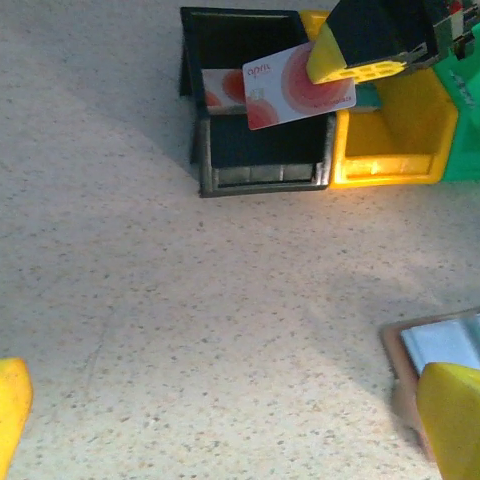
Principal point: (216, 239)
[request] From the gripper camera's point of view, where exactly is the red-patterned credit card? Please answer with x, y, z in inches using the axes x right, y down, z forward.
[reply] (2.4, -4.5, 11.6)
